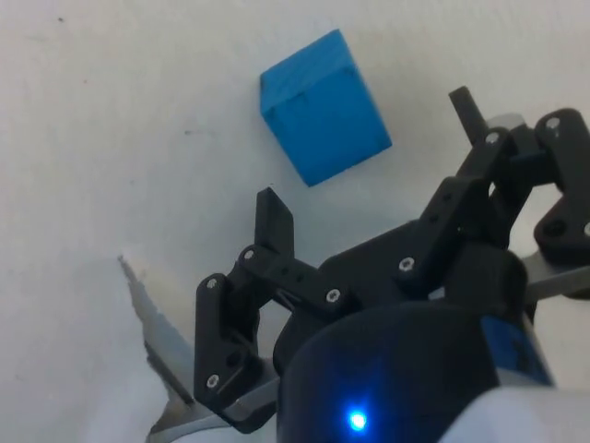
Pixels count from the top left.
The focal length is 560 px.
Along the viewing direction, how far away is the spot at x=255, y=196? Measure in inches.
13.8 inches.
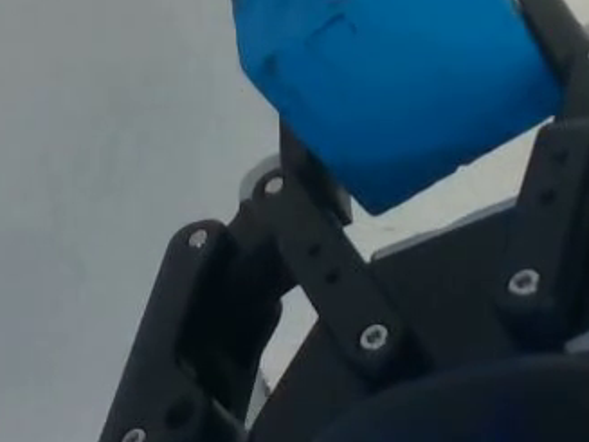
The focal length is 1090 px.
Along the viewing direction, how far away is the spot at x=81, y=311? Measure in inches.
21.3 inches.
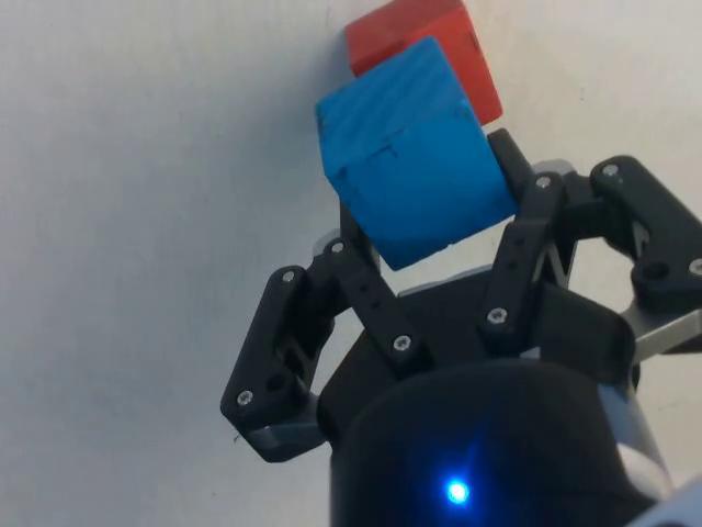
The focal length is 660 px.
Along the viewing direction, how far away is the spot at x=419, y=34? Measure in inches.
10.2 inches.
